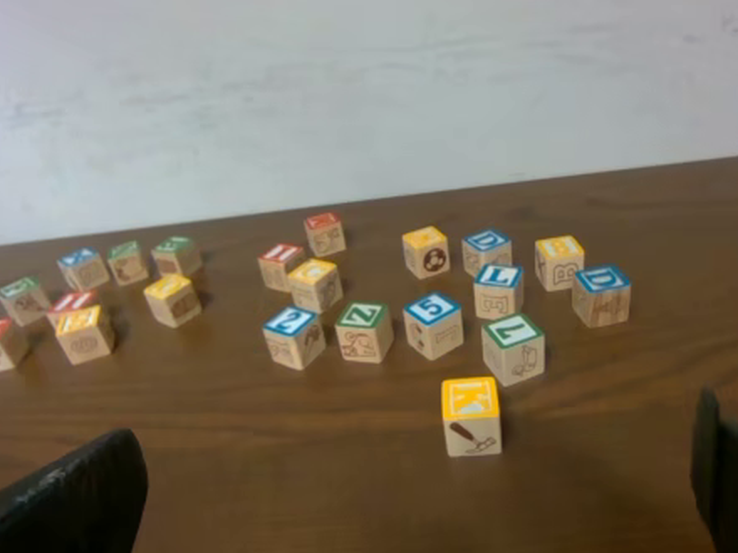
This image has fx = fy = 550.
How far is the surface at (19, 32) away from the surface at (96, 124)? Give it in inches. 4.1
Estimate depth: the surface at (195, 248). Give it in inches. 21.3
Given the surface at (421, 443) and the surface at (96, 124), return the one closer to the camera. surface at (421, 443)
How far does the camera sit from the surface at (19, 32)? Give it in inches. 21.9
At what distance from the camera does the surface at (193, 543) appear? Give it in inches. 11.1
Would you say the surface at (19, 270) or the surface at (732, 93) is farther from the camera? surface at (19, 270)
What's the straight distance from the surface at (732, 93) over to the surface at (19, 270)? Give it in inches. 30.9
